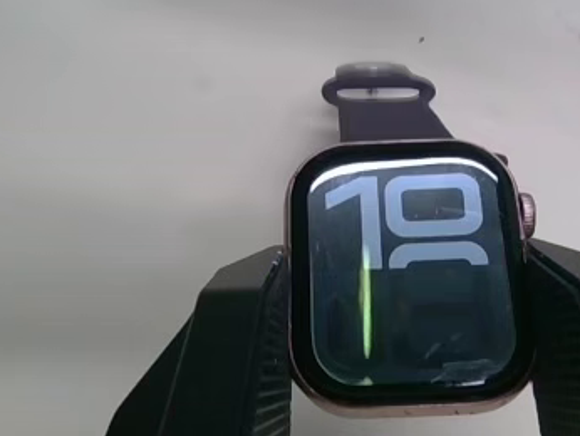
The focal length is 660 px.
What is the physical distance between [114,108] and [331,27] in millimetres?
77

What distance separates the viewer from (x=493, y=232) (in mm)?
94

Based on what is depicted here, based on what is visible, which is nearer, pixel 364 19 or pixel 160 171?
pixel 160 171

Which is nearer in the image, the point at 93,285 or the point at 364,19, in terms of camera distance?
the point at 93,285

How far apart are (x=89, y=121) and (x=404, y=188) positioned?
4.17 inches

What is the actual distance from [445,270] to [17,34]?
143 millimetres

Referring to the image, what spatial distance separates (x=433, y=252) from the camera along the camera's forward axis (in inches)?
3.70

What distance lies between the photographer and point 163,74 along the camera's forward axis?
0.617 feet

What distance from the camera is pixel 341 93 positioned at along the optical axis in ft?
0.572

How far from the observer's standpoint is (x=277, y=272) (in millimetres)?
94

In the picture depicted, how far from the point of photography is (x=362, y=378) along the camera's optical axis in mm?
90

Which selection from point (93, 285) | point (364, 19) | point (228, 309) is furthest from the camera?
point (364, 19)

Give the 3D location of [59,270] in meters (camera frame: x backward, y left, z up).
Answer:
(-0.157, 0.053, -0.012)

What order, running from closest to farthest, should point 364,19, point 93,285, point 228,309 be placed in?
point 228,309, point 93,285, point 364,19

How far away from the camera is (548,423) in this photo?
0.087 meters

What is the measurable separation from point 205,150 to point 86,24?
5.1 centimetres

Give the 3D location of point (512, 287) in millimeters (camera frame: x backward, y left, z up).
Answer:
(-91, -31, -10)

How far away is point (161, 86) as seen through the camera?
7.34 inches

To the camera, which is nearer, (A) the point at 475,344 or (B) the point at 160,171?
(A) the point at 475,344

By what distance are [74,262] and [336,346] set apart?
89 millimetres

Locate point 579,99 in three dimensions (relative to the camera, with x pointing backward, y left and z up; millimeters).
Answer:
(-234, -107, 43)

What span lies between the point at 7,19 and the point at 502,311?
0.514 ft

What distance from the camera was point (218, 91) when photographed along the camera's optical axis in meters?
0.191
